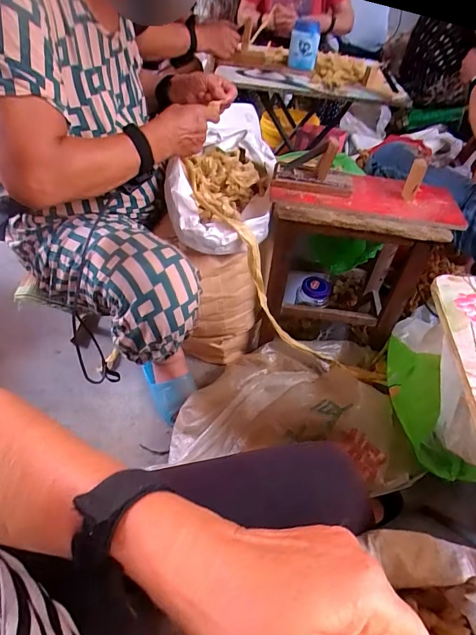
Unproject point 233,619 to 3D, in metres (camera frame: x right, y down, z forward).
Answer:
(-0.002, 0.123, 0.162)

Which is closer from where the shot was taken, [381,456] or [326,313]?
[381,456]

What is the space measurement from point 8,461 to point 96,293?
1.325ft

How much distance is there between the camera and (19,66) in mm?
465

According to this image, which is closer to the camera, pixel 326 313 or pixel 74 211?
pixel 74 211

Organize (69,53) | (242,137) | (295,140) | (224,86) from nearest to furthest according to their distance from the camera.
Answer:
(69,53)
(224,86)
(242,137)
(295,140)

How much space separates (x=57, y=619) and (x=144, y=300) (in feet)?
1.20

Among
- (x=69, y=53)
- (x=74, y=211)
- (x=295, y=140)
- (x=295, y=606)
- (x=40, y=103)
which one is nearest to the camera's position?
(x=295, y=606)

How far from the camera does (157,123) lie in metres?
0.62

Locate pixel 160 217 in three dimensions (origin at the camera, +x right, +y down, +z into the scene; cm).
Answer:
(-15.6, -20.1, 80.2)

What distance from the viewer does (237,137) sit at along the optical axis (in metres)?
0.93

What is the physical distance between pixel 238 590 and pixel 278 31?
1895 mm

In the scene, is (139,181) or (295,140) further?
(295,140)

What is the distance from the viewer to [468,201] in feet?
2.88

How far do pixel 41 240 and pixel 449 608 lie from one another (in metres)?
0.77

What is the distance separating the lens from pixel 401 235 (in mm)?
733

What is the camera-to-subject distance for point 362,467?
0.65m

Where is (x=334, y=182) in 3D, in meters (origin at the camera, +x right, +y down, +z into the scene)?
(0.187, -0.261, 0.769)

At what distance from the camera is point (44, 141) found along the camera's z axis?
0.53 metres

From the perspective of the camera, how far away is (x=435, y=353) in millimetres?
656

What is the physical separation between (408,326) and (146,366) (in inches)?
23.10

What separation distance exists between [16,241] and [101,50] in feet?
1.20

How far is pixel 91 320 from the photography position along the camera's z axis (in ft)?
3.34
